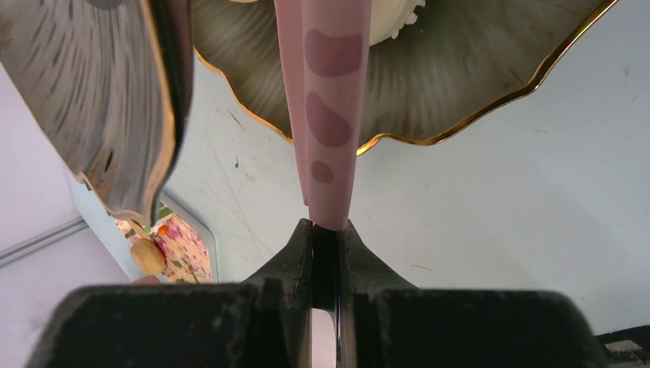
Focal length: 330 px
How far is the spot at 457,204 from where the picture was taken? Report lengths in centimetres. 19.1
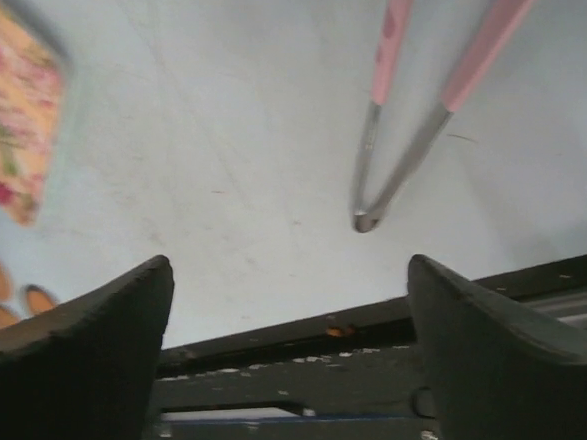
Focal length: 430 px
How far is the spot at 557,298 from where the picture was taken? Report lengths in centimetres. 23.4
